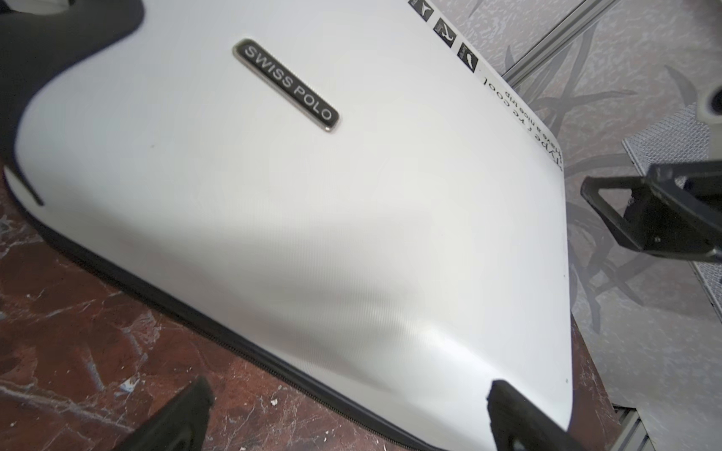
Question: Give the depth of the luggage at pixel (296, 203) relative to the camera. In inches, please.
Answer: 5.0 inches

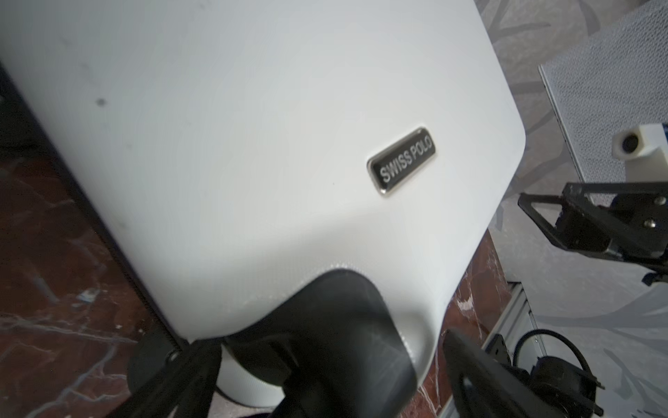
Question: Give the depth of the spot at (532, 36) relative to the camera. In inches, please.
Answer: 21.3 inches

